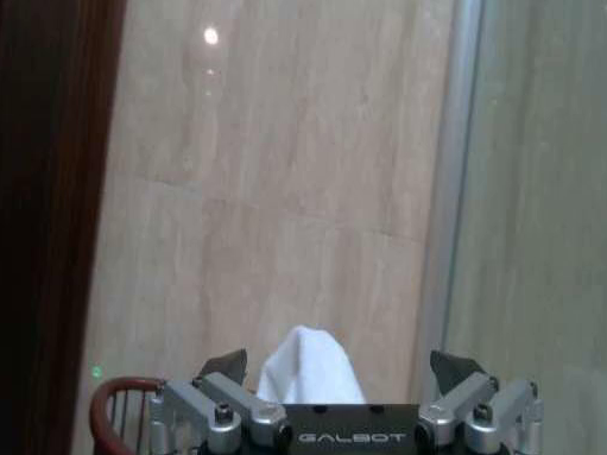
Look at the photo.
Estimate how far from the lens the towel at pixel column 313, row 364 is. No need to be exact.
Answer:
The towel at pixel column 313, row 364 sits 47 centimetres from the camera.
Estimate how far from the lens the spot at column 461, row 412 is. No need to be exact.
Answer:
The spot at column 461, row 412 sits 13 centimetres from the camera.
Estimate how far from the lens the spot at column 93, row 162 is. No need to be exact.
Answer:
The spot at column 93, row 162 sits 51 centimetres from the camera.
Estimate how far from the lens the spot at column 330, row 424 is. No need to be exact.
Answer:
The spot at column 330, row 424 sits 14 centimetres from the camera.
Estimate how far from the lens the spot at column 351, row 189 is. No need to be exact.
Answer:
The spot at column 351, row 189 sits 62 centimetres from the camera.
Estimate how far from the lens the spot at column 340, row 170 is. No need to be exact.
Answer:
The spot at column 340, row 170 sits 62 centimetres from the camera.
